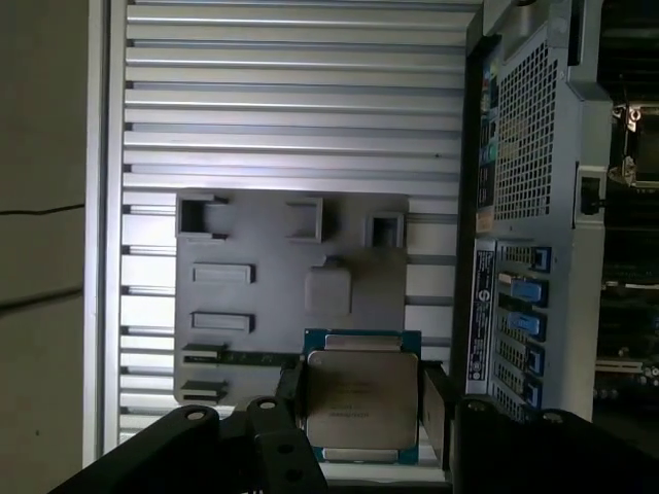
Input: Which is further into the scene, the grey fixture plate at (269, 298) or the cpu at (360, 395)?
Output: The grey fixture plate.
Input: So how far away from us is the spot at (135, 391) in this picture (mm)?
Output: 399 millimeters.
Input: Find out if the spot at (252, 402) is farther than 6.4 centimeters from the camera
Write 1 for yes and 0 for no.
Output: 1
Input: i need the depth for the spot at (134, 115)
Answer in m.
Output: 0.389 meters.
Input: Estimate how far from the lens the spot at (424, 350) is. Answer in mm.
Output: 390 millimeters.
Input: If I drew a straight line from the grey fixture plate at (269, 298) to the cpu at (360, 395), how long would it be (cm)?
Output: 24.1 centimeters.
